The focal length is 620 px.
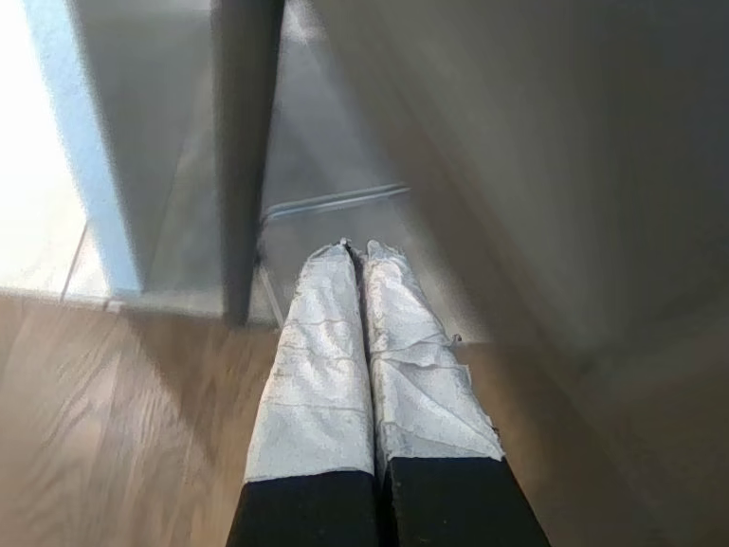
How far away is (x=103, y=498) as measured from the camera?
0.640m

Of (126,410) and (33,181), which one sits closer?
(126,410)

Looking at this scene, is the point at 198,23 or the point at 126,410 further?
the point at 198,23

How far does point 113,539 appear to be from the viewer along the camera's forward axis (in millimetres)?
620

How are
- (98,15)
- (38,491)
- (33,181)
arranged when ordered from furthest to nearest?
(33,181)
(38,491)
(98,15)

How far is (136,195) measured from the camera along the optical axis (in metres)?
0.681

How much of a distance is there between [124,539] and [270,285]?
36.3cm

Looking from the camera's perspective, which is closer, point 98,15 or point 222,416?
point 98,15

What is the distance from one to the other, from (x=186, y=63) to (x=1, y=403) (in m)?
0.522

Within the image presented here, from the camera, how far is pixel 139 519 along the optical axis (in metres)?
0.637

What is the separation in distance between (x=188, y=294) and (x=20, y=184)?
12.01 inches

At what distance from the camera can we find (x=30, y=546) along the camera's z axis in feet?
1.964

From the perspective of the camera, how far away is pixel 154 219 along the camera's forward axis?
0.786 m

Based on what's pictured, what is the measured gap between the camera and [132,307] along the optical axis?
30.31 inches

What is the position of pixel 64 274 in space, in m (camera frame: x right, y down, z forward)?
(-0.398, 0.001, 0.774)

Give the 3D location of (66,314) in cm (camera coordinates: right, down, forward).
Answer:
(-38.1, 5.2, 74.6)

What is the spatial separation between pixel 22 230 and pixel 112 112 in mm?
354

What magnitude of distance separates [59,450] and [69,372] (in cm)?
9.7

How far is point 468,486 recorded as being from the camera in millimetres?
82

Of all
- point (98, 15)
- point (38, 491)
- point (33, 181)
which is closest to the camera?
point (98, 15)

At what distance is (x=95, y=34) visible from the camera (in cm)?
47.8

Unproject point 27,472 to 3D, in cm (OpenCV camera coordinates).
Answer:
(-37.4, 22.1, 63.6)

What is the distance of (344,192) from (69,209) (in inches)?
15.84
